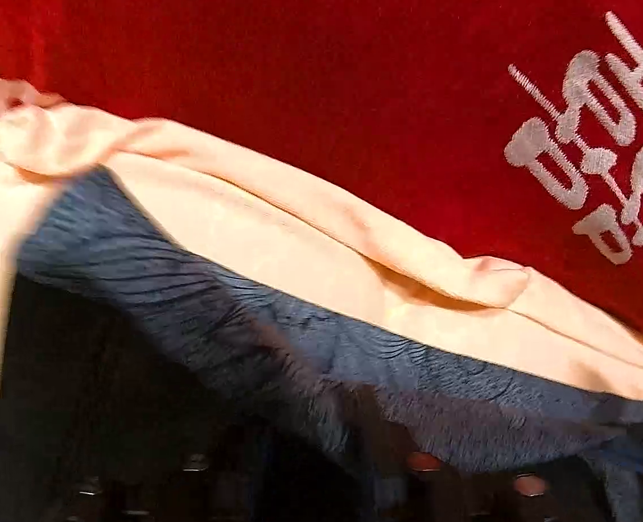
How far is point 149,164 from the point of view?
8.53 inches

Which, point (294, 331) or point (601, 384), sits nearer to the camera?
point (294, 331)

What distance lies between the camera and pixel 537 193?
0.196 m

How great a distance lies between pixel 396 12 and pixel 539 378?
12.35 inches

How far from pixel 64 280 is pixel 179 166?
0.109 m

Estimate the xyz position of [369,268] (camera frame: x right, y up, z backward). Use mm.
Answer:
(34, -5, -249)

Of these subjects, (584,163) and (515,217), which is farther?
(515,217)

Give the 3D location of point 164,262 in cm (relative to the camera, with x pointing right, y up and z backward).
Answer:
(-9.6, 0.1, -20.1)

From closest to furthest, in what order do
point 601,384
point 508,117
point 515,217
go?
point 508,117
point 515,217
point 601,384

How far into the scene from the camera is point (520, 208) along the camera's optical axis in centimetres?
20.9

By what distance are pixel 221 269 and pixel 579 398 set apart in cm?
37.1

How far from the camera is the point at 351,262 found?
246mm

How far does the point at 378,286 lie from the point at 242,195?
116mm

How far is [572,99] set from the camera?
14.3 cm

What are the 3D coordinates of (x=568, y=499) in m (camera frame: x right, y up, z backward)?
(0.240, -0.214, -0.210)

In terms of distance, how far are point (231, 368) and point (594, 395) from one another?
0.381 m

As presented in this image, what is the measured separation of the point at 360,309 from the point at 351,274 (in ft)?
0.084

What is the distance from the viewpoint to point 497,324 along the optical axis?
25.8 centimetres

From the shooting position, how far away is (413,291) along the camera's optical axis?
254 mm

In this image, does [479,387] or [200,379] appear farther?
[479,387]

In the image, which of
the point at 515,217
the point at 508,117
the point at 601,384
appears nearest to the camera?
the point at 508,117

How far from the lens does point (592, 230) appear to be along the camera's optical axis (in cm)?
20.2

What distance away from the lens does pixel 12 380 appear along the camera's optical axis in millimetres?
146
